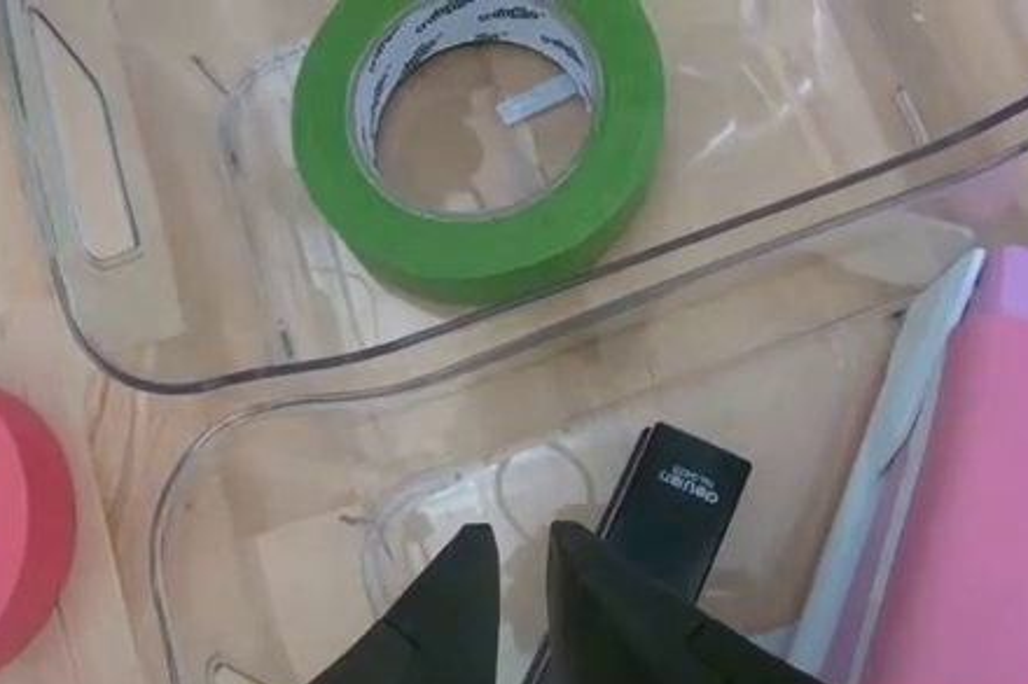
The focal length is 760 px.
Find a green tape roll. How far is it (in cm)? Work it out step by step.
Location: (454, 257)
Opposite edges: (295, 151), (660, 151)
Apparent size = 660 - 295 = 365 px
Physical size ≈ 11.8 cm
Distance = focal length * physical size / apparent size = 760 * 11.8 / 365 = 24.6 cm
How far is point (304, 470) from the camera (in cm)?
26.5
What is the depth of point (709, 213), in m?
0.254
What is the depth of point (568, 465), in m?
0.250
